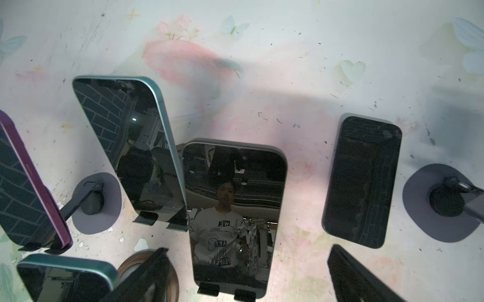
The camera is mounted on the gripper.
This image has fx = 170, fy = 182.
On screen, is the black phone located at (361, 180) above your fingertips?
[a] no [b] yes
b
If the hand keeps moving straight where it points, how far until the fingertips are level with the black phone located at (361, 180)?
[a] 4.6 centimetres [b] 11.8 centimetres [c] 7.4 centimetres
b
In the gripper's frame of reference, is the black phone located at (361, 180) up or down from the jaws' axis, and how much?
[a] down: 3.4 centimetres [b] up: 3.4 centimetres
a
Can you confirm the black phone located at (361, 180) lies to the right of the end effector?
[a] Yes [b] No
a
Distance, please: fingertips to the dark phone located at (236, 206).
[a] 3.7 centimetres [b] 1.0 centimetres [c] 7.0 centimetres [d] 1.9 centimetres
a
